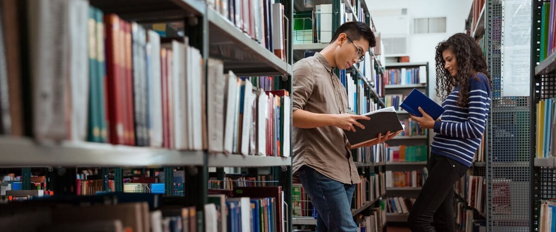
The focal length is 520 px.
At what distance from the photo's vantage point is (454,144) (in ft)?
9.10

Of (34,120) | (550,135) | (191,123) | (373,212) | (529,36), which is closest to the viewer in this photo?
(34,120)

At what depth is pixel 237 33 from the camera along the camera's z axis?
1516mm

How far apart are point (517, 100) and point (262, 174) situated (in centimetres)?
344

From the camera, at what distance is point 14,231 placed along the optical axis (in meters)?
0.92

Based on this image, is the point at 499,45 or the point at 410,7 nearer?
the point at 499,45

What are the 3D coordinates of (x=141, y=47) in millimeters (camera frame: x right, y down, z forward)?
(-264, -132, 1014)

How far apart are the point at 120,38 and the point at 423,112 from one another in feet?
7.86

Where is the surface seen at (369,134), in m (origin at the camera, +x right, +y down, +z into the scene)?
(0.43, 0.09, 2.45)

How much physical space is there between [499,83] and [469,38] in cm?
81

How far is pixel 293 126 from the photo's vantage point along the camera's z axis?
2.40 metres

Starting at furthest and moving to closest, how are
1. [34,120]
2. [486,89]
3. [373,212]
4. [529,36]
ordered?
[373,212] > [529,36] > [486,89] > [34,120]

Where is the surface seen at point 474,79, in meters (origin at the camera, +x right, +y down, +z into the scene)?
(1.05, -0.20, 2.81)

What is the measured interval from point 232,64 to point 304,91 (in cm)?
45

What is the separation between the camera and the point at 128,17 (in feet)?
4.70

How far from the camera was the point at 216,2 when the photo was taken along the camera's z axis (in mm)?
1389

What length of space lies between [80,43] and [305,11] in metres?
2.92

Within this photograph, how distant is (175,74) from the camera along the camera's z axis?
3.71 ft

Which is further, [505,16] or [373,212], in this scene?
[373,212]

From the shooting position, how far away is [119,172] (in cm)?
392

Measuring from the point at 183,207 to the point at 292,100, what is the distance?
101 cm

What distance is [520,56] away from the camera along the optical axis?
3.55m

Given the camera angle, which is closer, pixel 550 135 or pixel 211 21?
pixel 211 21
